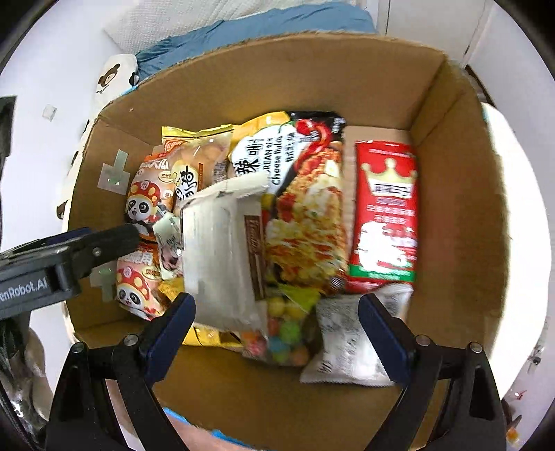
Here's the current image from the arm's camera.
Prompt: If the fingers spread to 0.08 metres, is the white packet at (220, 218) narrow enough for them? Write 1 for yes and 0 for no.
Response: 1

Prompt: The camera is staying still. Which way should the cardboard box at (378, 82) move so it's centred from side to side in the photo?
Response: left

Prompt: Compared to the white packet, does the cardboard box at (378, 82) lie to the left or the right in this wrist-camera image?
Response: right

